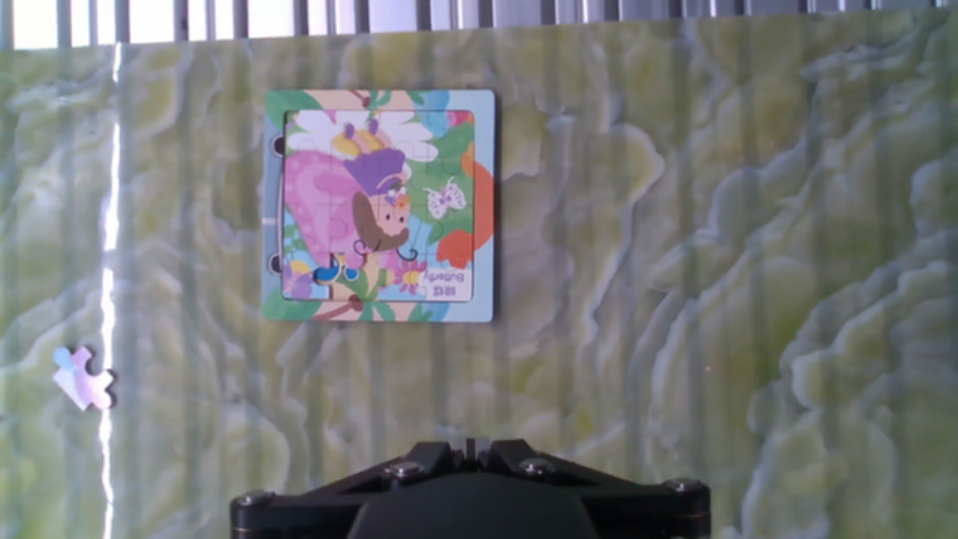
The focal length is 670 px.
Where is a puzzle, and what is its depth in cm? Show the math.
Location: (84, 387)
Edge pixels: (57, 349), (110, 407)
Apparent size = sqrt((110 - 57)^2 + (407 - 349)^2) = 79 px
True size: about 5.1 cm
Distance from the camera = focal length * true size / apparent size = 670 * 5.1 / 79 = 43.3 cm
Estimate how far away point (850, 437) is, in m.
0.42
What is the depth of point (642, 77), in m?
0.43
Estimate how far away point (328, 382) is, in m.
0.43
